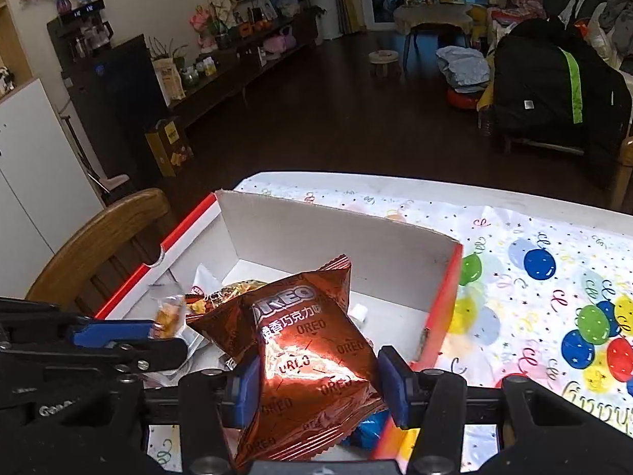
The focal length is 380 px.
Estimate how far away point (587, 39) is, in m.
1.336
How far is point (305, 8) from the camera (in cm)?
354.4
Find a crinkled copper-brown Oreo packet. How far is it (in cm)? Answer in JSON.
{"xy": [319, 365], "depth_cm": 12.0}
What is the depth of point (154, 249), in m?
0.685
